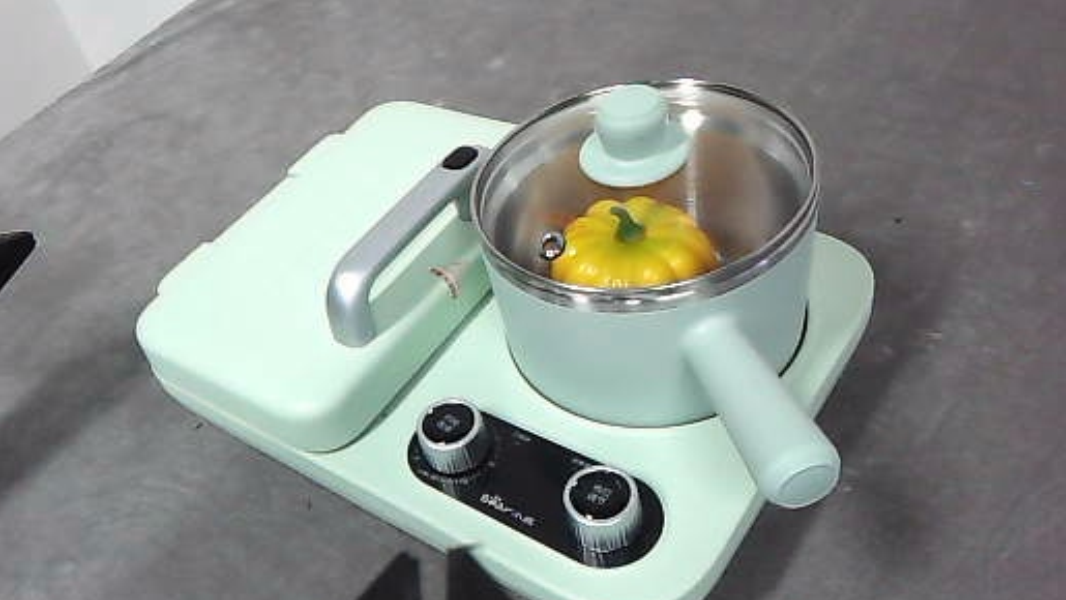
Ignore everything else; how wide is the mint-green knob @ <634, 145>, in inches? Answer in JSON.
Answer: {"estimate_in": 1.7}
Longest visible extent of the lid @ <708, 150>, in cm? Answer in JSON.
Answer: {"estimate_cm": 15.4}
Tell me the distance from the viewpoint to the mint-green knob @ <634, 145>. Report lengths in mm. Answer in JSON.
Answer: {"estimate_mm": 413}
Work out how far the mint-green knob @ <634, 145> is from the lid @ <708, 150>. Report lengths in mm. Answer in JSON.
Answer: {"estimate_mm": 64}
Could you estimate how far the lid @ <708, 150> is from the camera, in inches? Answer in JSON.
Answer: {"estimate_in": 18.0}
